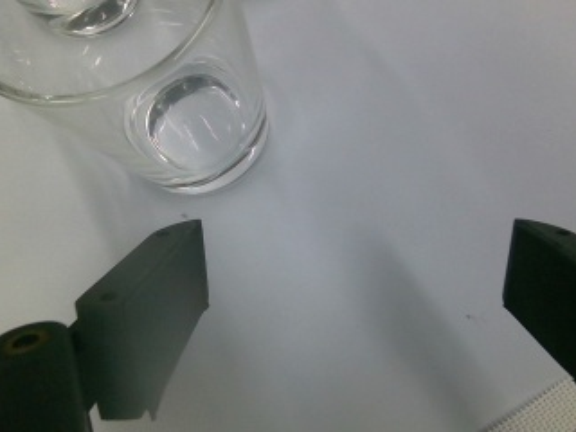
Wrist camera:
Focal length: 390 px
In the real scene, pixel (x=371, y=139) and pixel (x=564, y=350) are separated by 4.5 in, point to point.
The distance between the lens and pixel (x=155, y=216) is 6.9 in.
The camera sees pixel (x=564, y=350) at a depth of 2.9 in.
